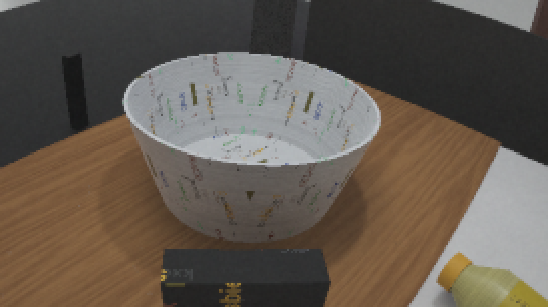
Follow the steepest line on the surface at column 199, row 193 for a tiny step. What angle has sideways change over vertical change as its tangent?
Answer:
~16°.
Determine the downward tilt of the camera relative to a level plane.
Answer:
~31°.
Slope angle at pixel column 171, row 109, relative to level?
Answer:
~74°.
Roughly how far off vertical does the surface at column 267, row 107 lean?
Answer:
~16°.
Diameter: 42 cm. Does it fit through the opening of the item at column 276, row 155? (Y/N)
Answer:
N.
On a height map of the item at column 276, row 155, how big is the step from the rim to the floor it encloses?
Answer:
~9 cm.
